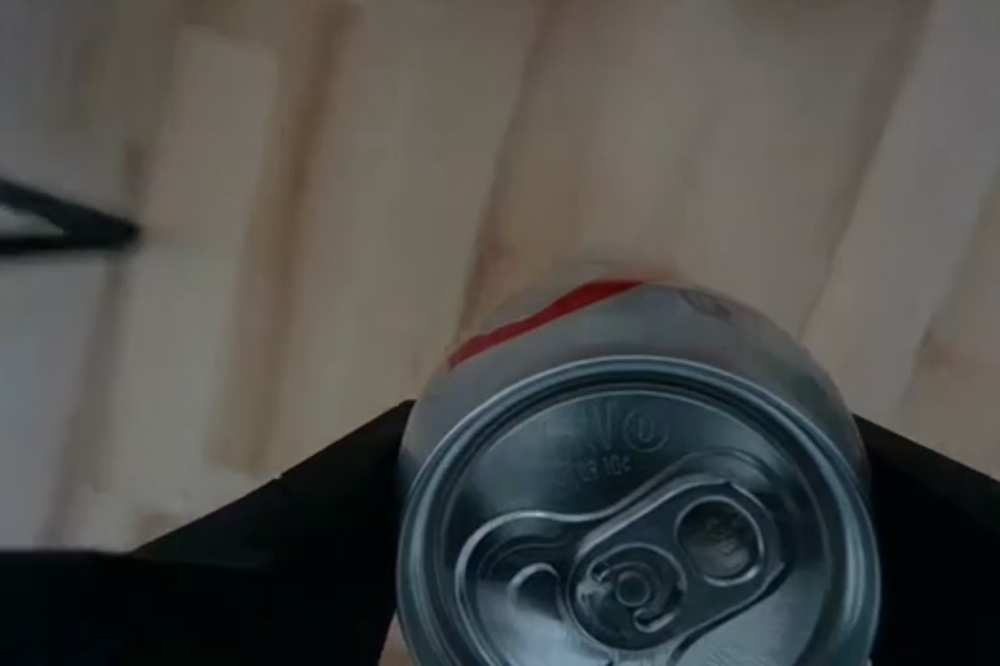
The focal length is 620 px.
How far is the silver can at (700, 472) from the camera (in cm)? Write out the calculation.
Physical size: about 5.9 cm
Edge pixels: (401, 472), (865, 472)
Apparent size = 865 - 401 = 464 px
Depth = focal length * physical size / apparent size = 620 * 5.9 / 464 = 7.9 cm
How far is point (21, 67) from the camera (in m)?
0.238
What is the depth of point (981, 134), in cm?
23.5
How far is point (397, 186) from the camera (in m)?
0.244
